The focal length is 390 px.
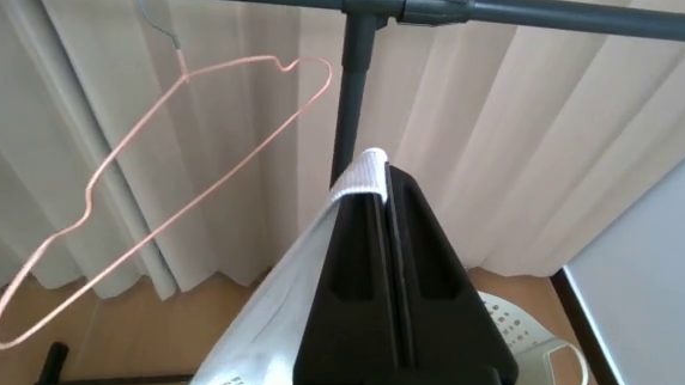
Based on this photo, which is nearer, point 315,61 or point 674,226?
point 315,61

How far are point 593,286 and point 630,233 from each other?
263 millimetres

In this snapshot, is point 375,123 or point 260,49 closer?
point 260,49

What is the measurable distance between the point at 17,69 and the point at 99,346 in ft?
2.714

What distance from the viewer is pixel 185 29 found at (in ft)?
2.132

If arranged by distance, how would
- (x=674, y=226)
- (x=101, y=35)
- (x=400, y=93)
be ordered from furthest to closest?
(x=674, y=226), (x=400, y=93), (x=101, y=35)

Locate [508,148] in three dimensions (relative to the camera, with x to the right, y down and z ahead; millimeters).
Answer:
(420, -111, 962)

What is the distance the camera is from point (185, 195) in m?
0.974

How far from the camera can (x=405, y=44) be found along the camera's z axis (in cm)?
72.8

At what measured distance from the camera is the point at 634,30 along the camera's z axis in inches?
10.76

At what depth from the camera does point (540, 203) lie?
45.38 inches

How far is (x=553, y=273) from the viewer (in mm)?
1518

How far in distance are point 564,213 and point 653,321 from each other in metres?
0.401

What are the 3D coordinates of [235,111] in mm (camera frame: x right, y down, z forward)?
(-220, -167, 794)

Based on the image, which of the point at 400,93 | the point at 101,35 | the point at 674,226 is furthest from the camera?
the point at 674,226

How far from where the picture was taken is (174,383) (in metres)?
1.090

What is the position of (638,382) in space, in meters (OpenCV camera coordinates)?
(0.920, 0.589, 1.150)

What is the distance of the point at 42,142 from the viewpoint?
30.23 inches

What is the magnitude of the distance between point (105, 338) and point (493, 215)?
1240 millimetres

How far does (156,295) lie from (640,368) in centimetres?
154.5

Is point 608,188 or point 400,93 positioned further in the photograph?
point 608,188

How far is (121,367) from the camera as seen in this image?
110.0 centimetres

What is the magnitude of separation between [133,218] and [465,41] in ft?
2.926
